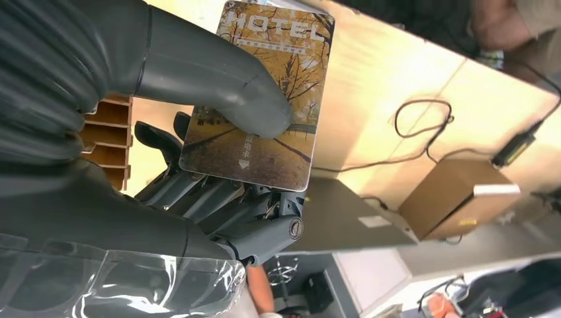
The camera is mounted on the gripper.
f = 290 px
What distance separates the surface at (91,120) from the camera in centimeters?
about 31.5 centimetres
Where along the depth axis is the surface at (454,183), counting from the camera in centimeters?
about 76.9 centimetres
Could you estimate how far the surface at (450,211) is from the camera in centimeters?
about 78.0 centimetres
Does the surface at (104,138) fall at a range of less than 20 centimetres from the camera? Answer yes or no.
no
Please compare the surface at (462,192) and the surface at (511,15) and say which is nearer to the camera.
the surface at (462,192)
